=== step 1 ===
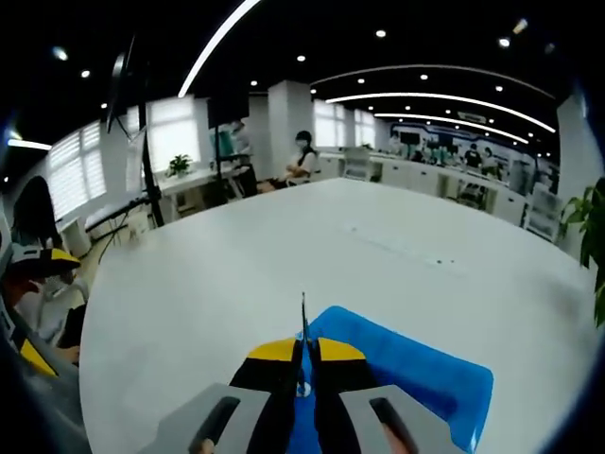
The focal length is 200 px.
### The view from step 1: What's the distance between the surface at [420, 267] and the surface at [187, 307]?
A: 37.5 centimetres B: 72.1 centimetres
A

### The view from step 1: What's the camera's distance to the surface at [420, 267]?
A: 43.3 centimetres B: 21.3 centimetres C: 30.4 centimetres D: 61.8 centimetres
C

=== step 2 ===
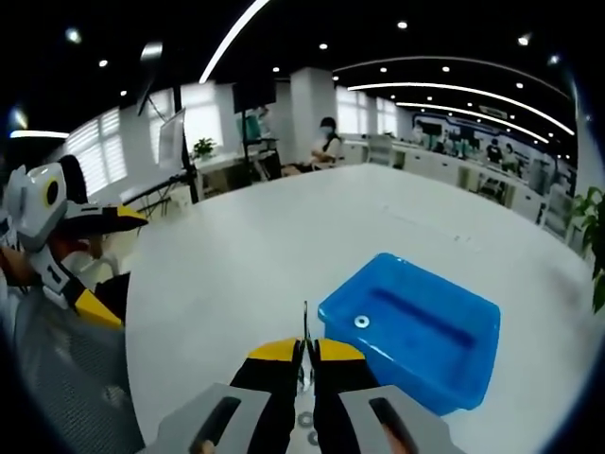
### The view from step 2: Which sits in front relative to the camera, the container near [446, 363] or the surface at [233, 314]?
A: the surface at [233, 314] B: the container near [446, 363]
B

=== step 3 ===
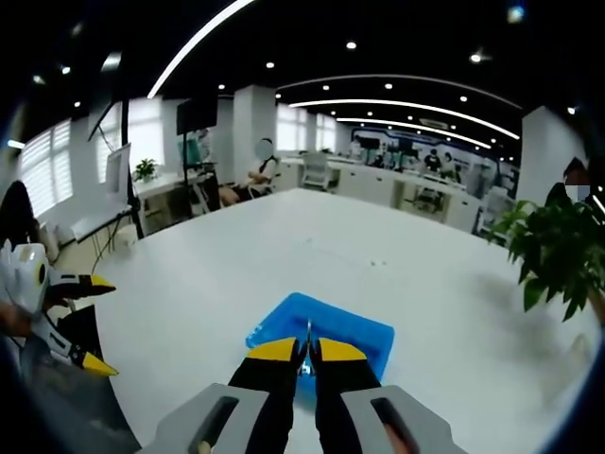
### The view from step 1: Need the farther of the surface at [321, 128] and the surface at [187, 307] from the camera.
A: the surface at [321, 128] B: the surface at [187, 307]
A

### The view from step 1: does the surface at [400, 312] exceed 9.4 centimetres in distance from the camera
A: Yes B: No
A

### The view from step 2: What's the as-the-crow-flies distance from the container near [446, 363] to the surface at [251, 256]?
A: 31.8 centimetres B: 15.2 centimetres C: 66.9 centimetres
A

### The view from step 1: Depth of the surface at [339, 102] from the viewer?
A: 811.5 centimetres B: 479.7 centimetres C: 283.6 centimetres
B

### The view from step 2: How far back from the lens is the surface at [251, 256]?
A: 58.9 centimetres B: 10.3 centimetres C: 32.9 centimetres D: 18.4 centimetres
C

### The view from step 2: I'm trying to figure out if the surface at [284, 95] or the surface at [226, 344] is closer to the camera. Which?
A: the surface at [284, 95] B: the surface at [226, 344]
B

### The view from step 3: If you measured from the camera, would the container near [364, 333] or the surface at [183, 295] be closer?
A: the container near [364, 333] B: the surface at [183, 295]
A

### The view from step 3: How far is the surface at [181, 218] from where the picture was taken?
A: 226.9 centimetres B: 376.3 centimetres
A

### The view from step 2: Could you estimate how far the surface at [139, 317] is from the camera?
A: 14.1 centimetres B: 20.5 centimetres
B

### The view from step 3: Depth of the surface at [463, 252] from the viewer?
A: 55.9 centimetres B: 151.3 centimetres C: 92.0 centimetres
A

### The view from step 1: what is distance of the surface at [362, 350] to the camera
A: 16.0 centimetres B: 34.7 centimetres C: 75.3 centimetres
A

